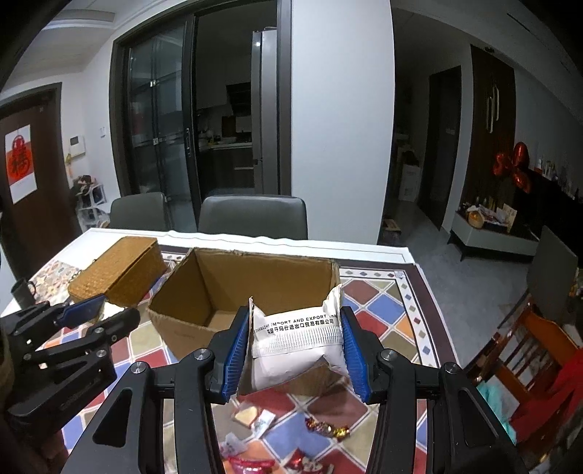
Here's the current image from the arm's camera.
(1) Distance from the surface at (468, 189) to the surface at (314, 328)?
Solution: Roughly 253.7cm.
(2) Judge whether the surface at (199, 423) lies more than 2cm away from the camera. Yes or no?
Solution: yes
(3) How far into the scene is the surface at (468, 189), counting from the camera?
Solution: I'd say 175.3cm.
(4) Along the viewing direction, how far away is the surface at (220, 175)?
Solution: I'd say 330.6cm.
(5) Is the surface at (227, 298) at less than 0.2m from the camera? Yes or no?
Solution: no
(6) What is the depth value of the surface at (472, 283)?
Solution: 151.2cm from the camera.
